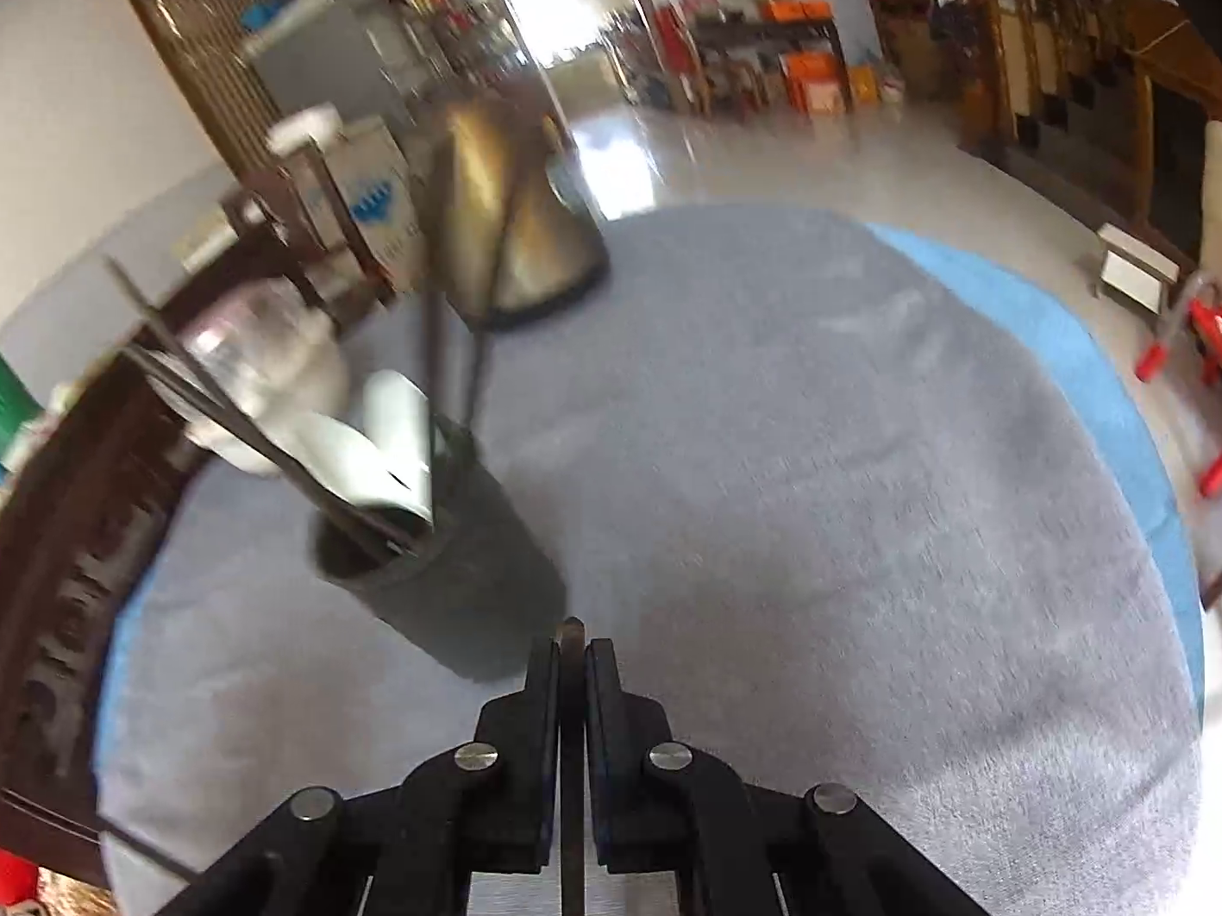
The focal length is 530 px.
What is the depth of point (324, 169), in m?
1.164
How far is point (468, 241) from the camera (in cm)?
38.7
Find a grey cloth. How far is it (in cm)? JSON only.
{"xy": [831, 514], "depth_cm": 23.1}
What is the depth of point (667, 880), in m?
0.161
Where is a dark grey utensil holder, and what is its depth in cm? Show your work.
Position in the image: (477, 588)
Endpoints: (385, 620), (518, 516)
Apparent span = √((518 − 385)² + (620 − 516)²) = 169 px
Physical span ≈ 6.6 cm
Depth = focal length × physical span ÷ apparent span = 530 × 6.6 ÷ 169 = 20.7 cm
